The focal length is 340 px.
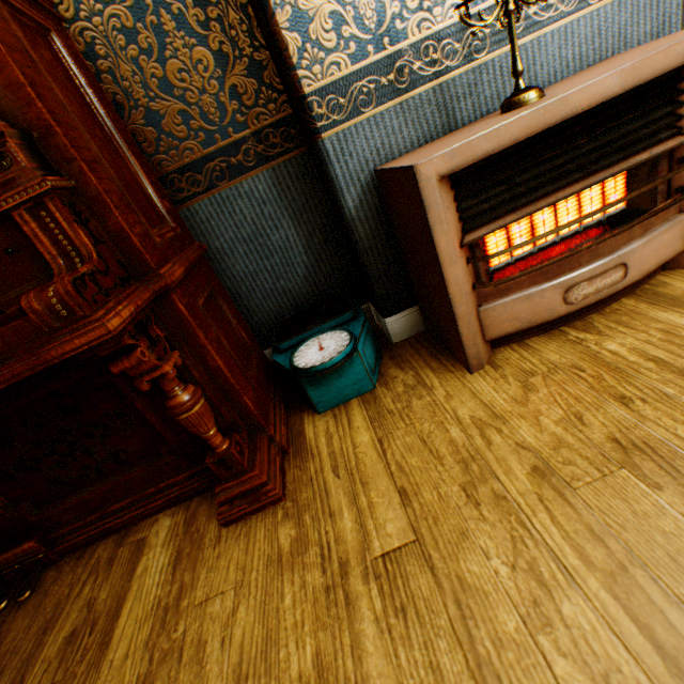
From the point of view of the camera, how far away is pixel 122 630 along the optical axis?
117 cm

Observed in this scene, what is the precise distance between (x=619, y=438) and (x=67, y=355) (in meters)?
1.58

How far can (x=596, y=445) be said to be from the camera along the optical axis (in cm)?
105

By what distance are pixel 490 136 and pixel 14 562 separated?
8.55ft

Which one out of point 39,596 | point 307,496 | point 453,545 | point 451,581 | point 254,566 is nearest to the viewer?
point 451,581

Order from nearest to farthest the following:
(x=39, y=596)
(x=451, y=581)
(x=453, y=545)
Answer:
(x=451, y=581) < (x=453, y=545) < (x=39, y=596)

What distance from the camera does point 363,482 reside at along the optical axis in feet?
4.19

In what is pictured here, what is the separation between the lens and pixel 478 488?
1.08 meters

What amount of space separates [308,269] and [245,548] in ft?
4.79

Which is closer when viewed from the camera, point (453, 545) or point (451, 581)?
point (451, 581)

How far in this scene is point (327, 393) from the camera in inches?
66.2

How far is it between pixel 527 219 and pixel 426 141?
0.58 metres

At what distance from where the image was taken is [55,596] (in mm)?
1409

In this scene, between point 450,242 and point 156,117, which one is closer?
point 450,242

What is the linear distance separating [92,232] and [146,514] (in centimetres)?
125

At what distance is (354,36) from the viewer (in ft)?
4.53

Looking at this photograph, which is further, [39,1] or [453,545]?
[39,1]

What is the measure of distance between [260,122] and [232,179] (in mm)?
308

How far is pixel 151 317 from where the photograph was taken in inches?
46.3

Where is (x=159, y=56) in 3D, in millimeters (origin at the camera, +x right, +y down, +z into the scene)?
(-827, -1298, 1553)

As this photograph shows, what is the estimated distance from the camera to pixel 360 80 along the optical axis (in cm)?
145

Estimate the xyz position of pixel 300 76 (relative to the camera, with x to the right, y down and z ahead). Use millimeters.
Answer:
(-169, -1091, 1405)

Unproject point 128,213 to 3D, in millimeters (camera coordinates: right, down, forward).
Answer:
(-735, -444, 1179)
